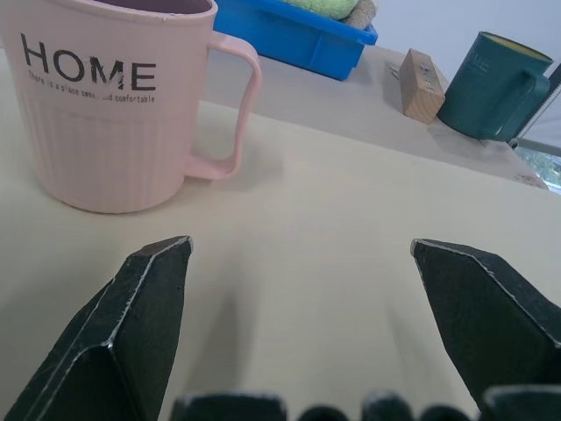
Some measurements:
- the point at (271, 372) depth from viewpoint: 134 mm
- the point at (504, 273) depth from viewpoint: 71 mm
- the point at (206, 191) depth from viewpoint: 203 mm
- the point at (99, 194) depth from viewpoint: 160 mm
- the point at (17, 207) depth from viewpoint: 159 mm
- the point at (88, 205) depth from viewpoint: 164 mm
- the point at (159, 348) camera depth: 72 mm
